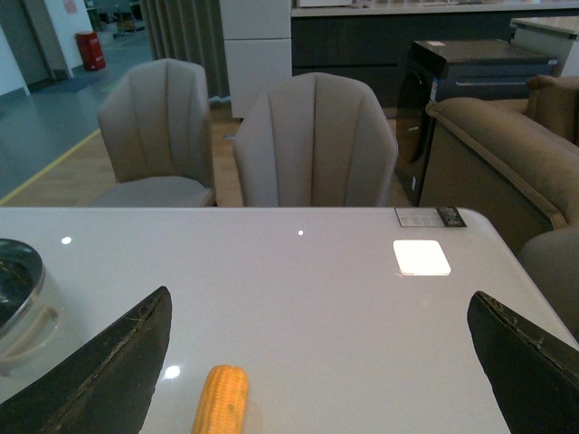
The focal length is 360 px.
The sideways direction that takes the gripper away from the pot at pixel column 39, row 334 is right.
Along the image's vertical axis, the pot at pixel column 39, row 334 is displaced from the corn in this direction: up.
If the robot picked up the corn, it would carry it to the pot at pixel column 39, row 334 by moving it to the left in the frame.
